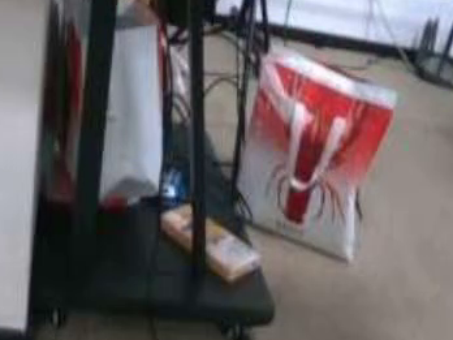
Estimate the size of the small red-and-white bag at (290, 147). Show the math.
Physical size ~ 26.9 cm
Edges: (246, 135), (369, 169)
Apparent size = sqrt((369 - 246)**2 + (169 - 135)**2) = 128 px
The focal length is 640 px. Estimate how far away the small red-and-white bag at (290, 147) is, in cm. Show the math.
Depth = focal length * physical size / apparent size = 640 * 26.9 / 128 = 134.5 cm
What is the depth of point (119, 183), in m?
1.14
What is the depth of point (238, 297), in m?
1.09
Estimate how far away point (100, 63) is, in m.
0.97
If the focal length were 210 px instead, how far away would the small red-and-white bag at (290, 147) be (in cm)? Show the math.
Depth = focal length * physical size / apparent size = 210 * 26.9 / 128 = 44.1 cm
